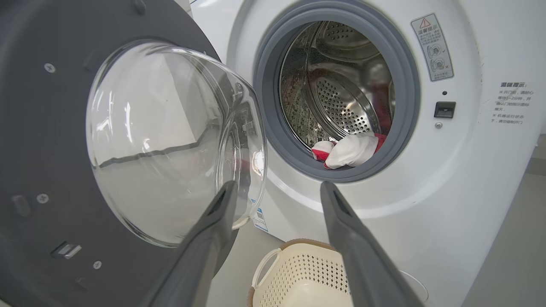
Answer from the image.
Give me the depth of pixel (142, 265). -> 8.7in.
Quick one: depth of pixel (469, 282)? -> 12.8in.
Tell me how far into the scene pixel (422, 157) sits, measured from the camera. -> 12.3in.
In this photo, does pixel (466, 273) lie less than 20in from the point the shot was taken from? True or false? -> True.
